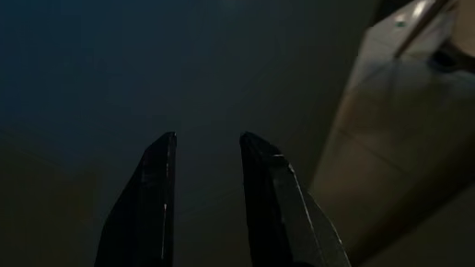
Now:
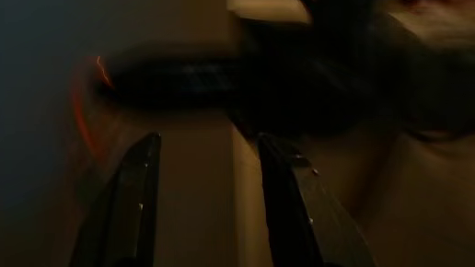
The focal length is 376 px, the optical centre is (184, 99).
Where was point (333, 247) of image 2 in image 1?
on the gripper
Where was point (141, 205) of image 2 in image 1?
on the gripper
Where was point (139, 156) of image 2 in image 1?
on the gripper
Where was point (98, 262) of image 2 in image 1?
on the gripper
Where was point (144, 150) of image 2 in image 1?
on the gripper
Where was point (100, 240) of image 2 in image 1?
on the gripper
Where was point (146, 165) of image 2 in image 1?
on the gripper
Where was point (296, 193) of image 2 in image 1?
on the gripper
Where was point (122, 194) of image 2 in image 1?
on the gripper
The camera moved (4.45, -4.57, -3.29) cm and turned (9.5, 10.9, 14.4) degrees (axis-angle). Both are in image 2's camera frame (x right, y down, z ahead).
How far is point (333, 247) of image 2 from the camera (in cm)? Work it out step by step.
Match in image 1: it moves with the camera, so can't triangulate
Depth ≈ 6.8 cm
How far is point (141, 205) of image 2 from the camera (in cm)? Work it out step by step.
Match in image 1: it moves with the camera, so can't triangulate
Depth ≈ 7.9 cm
